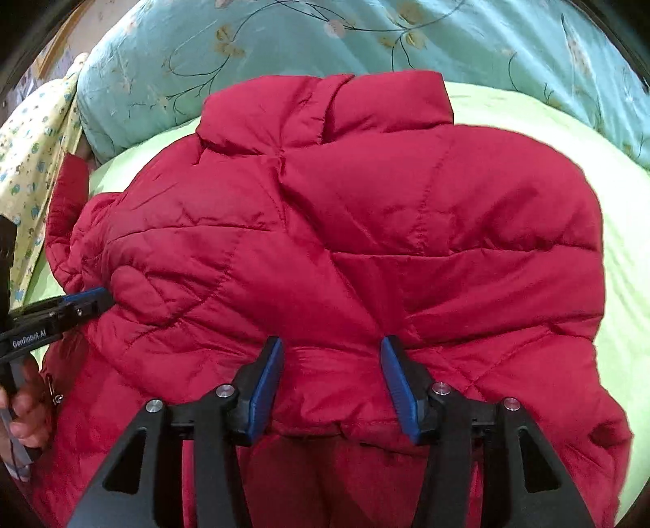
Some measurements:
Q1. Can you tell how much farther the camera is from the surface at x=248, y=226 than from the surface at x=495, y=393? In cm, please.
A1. Just about 4.2 cm.

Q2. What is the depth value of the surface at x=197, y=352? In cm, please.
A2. 11.4 cm, roughly.

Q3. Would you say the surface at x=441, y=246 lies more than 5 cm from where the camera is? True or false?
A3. true

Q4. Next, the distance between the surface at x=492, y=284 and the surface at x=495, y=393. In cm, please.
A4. Roughly 4.7 cm in a straight line.

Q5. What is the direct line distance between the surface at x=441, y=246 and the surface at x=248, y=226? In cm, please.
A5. Approximately 9.1 cm.

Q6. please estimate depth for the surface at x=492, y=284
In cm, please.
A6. Its depth is about 9.2 cm.

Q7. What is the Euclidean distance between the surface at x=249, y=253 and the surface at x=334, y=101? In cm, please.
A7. 14.9 cm

